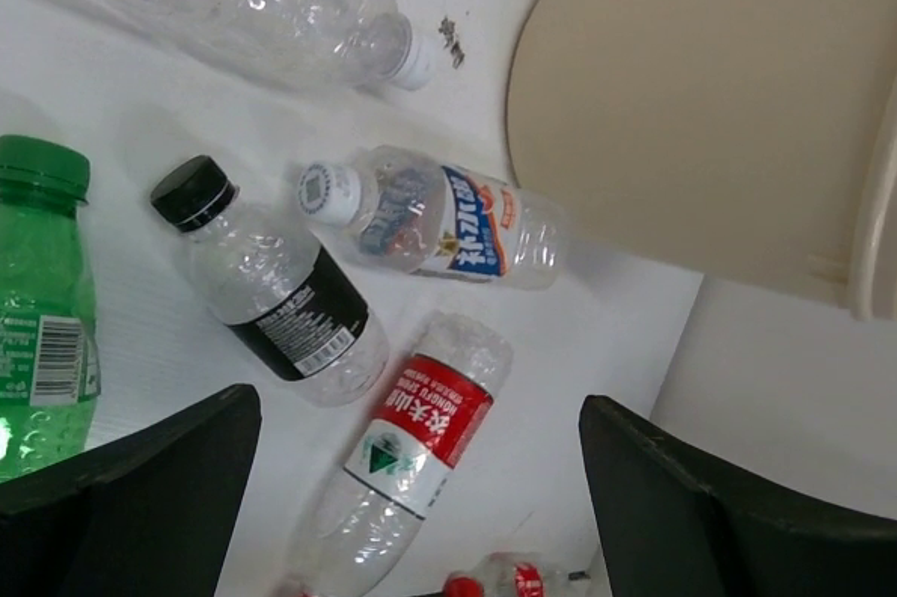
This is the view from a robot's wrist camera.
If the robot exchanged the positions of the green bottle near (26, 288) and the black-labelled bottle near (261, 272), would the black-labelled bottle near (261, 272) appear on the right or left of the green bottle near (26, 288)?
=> left
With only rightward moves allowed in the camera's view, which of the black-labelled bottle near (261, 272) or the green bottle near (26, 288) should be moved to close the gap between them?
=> the green bottle
